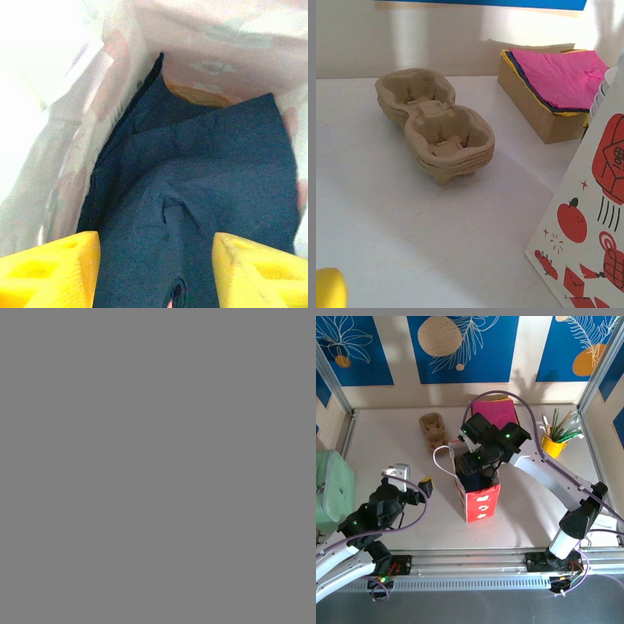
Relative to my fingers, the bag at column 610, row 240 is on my right.
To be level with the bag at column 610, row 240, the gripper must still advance 11.0 centimetres.
